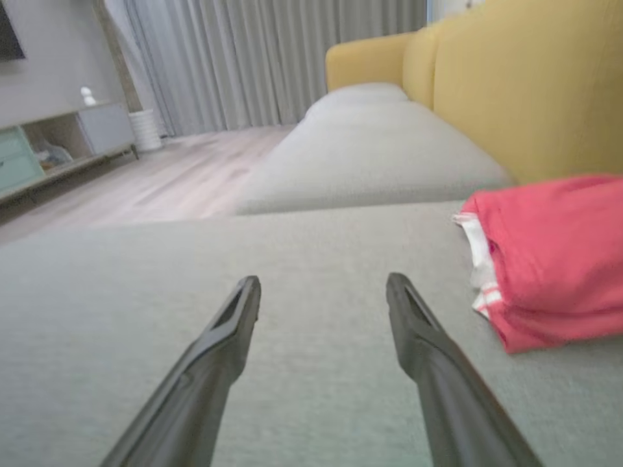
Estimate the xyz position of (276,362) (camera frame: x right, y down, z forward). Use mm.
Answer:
(-22, 84, 201)

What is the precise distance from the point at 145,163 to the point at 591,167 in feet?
9.889

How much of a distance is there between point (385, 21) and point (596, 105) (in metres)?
3.290

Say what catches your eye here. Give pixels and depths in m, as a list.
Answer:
- low cabinet [1,163]: 1.833 m

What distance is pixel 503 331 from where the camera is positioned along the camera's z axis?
0.607ft

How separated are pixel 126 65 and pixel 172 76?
0.642m

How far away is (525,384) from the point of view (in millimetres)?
166

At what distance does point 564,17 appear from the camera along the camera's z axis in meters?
0.482

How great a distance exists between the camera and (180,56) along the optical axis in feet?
11.618

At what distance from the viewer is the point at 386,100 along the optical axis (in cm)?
167.9

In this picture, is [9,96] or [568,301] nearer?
[568,301]

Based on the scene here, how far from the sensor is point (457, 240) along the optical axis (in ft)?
0.994

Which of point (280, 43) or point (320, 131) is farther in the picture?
point (280, 43)

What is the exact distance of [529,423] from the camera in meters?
0.149

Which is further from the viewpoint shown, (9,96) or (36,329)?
(9,96)

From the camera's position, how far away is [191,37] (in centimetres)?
344.2

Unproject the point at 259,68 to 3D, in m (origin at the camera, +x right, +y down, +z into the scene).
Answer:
(-0.538, -1.722, 3.486)

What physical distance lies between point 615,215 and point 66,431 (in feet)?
1.227
